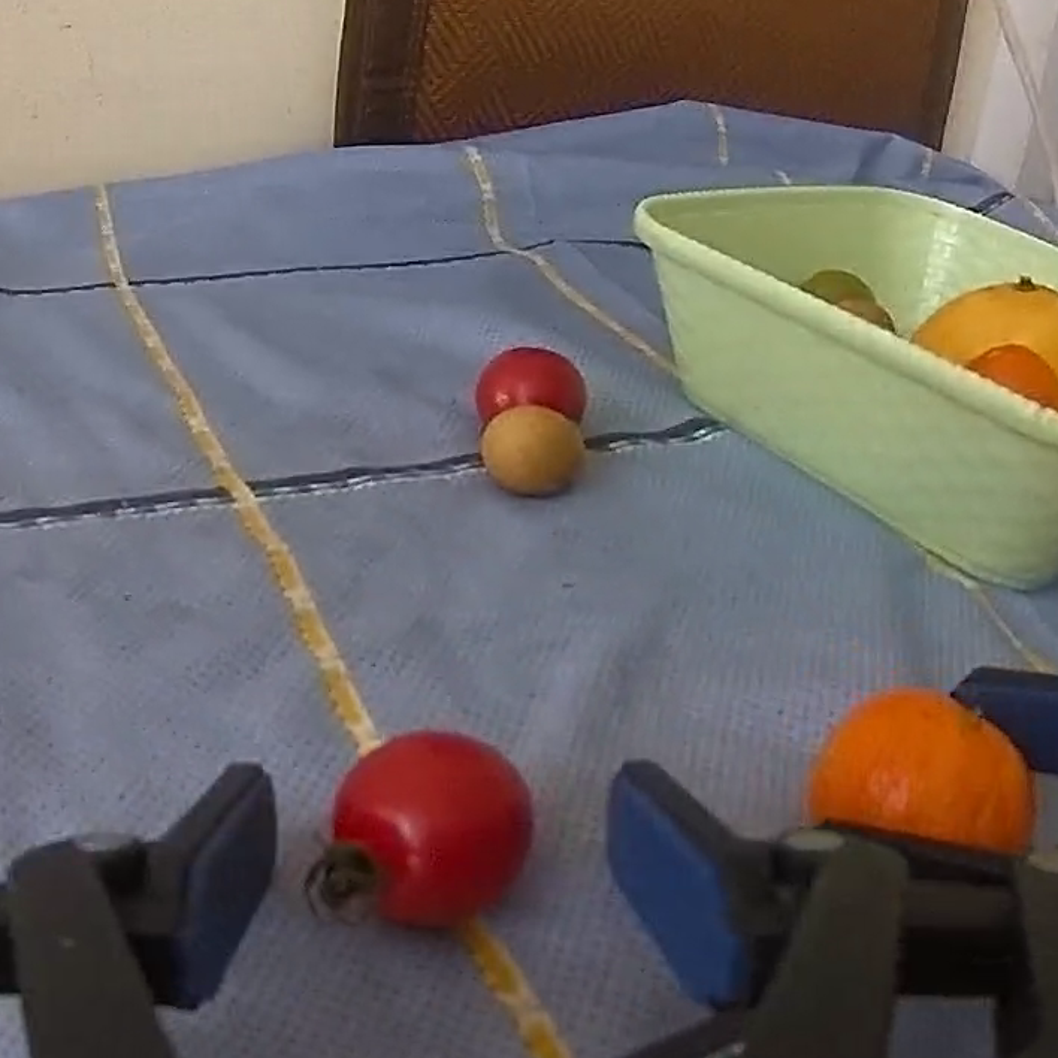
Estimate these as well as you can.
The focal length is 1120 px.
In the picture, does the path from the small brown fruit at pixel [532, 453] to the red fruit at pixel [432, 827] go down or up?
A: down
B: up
A: down
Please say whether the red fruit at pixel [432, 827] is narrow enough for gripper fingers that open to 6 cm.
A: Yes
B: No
A: Yes
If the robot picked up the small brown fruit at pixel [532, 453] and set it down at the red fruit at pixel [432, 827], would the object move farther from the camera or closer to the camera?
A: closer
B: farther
A: closer
